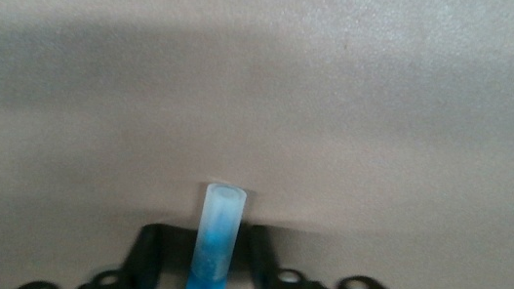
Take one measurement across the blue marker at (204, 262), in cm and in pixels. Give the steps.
True span: about 1.4 cm
Edges: (192, 260), (228, 268)
Span in the image = sqrt((228 - 192)^2 + (268 - 260)^2) = 37 px
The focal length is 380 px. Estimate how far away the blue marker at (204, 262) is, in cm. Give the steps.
Distance from the camera = focal length * true span / span in the image = 380 * 1.4 / 37 = 14.4 cm
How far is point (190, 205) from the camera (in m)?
0.149
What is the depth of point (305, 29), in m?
0.135
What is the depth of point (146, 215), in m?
0.150
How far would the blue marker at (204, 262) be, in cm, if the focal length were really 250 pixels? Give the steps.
Distance from the camera = focal length * true span / span in the image = 250 * 1.4 / 37 = 9.5 cm
